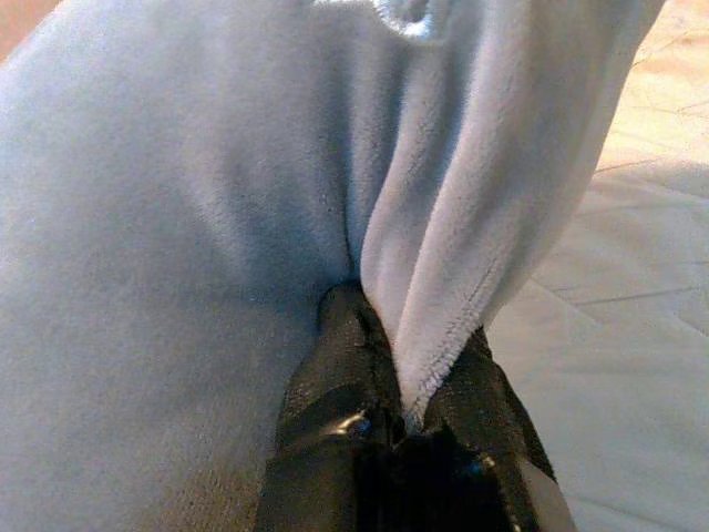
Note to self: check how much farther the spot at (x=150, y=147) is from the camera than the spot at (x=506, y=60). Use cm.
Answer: 2.1
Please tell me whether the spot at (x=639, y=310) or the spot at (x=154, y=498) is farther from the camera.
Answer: spot at (x=639, y=310)
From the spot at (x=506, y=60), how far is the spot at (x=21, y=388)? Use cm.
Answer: 9.6
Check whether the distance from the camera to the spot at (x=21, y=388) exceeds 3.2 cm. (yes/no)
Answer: yes
